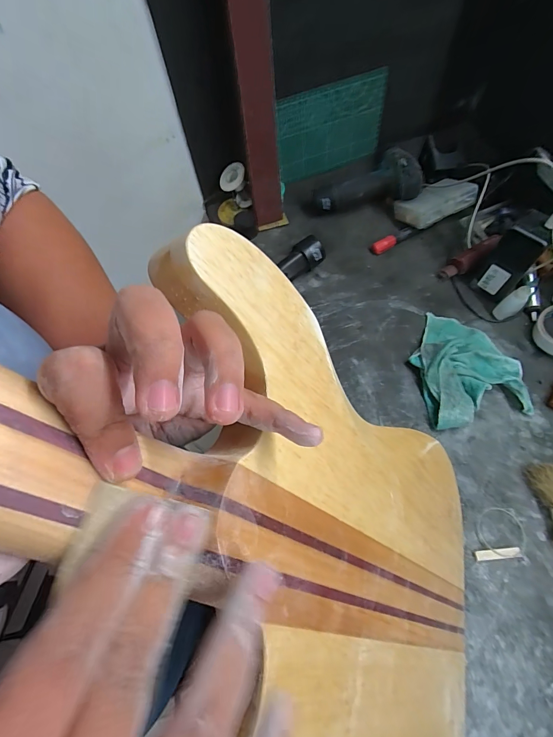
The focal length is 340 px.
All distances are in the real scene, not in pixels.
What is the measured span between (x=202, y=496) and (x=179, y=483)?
0.012 m

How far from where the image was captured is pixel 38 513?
110 mm

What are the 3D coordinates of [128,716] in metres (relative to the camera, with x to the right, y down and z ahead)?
(-0.042, 0.099, 0.097)

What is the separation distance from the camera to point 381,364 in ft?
1.717

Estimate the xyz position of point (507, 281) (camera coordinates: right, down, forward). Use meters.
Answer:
(0.345, -0.129, 0.510)

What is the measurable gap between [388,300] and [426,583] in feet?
1.328

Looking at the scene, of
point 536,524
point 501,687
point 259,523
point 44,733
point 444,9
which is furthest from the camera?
point 444,9

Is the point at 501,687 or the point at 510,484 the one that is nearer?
the point at 501,687

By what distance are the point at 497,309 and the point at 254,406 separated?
52.3 cm

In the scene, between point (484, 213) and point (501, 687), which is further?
point (484, 213)

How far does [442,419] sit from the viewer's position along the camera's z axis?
1.524 ft

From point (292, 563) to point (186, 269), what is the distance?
15.3 centimetres

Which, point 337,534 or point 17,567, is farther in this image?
point 337,534

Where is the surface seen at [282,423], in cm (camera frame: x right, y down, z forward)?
(0.3, 2.5, 15.7)

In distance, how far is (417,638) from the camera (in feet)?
0.896

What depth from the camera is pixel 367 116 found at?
62.6 centimetres

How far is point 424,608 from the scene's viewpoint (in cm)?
29.2

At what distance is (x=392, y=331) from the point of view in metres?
0.546

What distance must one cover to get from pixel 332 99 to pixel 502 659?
2.685ft

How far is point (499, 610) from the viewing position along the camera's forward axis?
0.391 m

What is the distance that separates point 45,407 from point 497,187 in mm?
725

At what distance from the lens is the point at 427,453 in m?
0.351

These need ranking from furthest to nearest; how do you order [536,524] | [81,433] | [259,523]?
[536,524]
[259,523]
[81,433]
